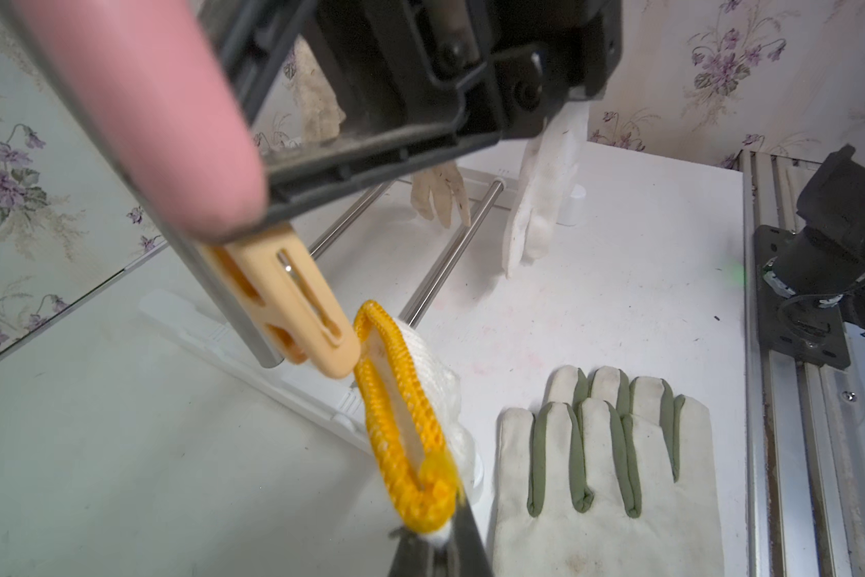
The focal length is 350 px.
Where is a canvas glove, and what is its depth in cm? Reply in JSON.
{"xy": [607, 544], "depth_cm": 24.3}
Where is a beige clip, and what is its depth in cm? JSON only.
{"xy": [265, 266], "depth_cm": 7.7}
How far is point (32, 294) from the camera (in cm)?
41.9
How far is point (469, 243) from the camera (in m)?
0.47
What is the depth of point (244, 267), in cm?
7.6
